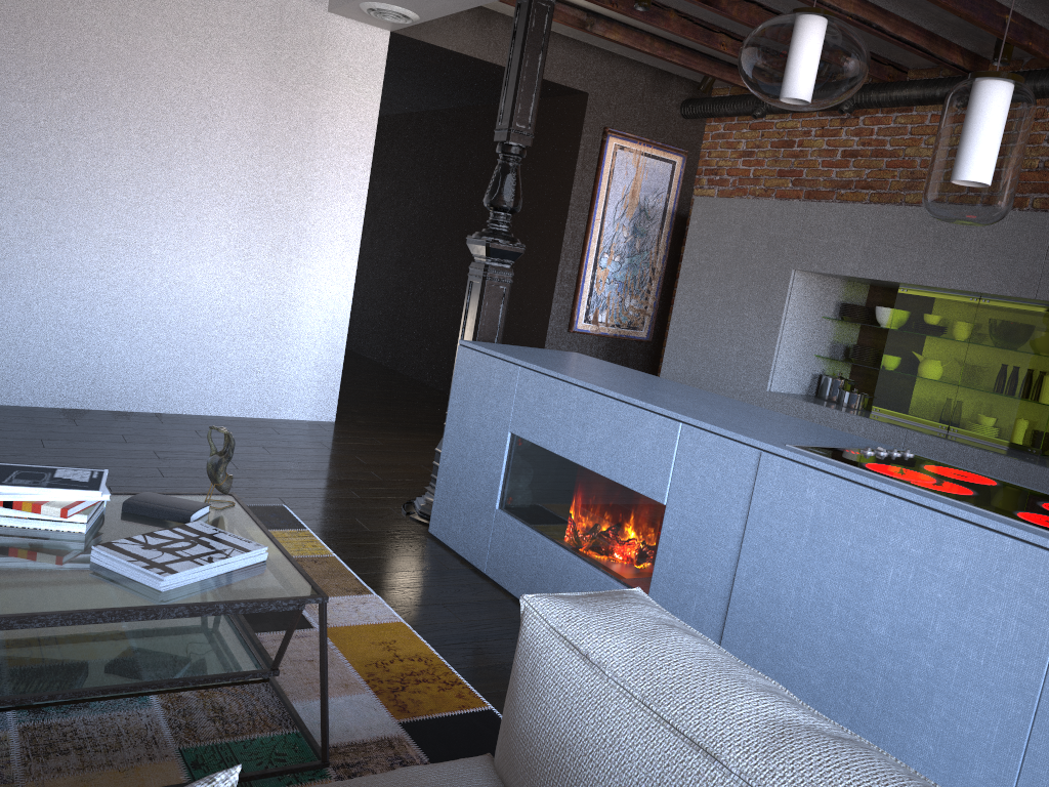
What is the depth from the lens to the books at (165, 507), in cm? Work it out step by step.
Edge pixels: (122, 504), (209, 510)
Actual size across the line of sight ≈ 22.5 cm
Apparent size = √((209 − 122)² + (510 − 504)²) = 87 px
Focal length ≈ 910 px
Depth = focal length × actual size ÷ apparent size = 910 × 22.5 ÷ 87 = 235.3 cm
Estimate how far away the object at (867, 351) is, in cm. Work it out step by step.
Edge pixels: (850, 355), (881, 351)
Actual size across the line of sight ≈ 18.6 cm
Apparent size = √((881 − 850)² + (355 − 351)²) = 31 px
Depth = focal length × actual size ÷ apparent size = 910 × 18.6 ÷ 31 = 546.0 cm
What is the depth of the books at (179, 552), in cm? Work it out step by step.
Edge pixels: (91, 564), (267, 548)
Actual size across the line of sight ≈ 39.7 cm
Apparent size = √((267 − 91)² + (564 − 548)²) = 177 px
Depth = focal length × actual size ÷ apparent size = 910 × 39.7 ÷ 177 = 204.1 cm
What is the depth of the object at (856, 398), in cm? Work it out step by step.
Edge pixels: (837, 395), (871, 404)
Actual size across the line of sight ≈ 20.0 cm
Apparent size = √((871 − 837)² + (404 − 395)²) = 35 px
Depth = focal length × actual size ÷ apparent size = 910 × 20.0 ÷ 35 = 520.0 cm
